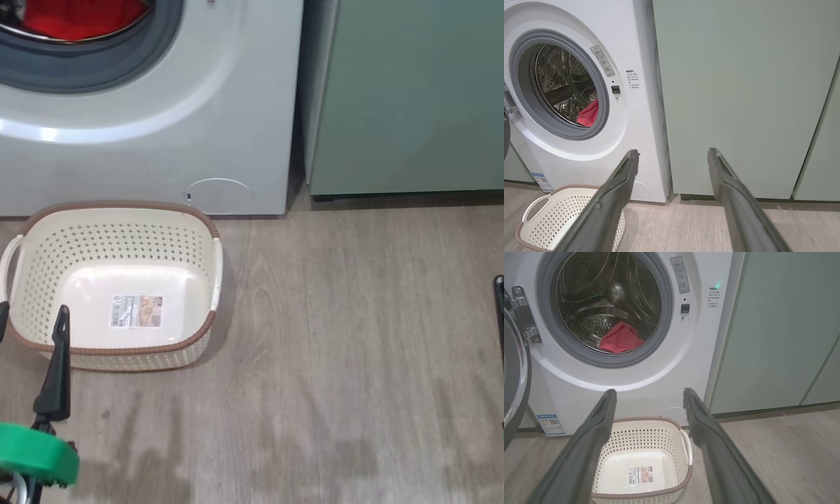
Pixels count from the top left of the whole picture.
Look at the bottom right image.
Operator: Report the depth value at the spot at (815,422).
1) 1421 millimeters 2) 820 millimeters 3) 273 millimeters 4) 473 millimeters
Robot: 2
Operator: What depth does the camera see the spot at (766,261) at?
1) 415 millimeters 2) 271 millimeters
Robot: 1
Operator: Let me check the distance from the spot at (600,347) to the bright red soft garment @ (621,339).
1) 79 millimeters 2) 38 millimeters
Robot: 1
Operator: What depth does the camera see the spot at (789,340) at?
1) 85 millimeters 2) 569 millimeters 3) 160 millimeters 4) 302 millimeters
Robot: 2
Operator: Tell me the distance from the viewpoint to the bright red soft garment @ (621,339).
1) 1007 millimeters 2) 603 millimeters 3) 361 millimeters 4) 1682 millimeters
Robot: 2
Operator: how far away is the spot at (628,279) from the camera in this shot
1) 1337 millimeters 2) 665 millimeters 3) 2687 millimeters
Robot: 2
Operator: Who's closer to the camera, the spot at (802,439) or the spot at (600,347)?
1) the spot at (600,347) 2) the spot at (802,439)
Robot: 1
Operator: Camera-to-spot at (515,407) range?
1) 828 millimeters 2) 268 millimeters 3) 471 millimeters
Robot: 2
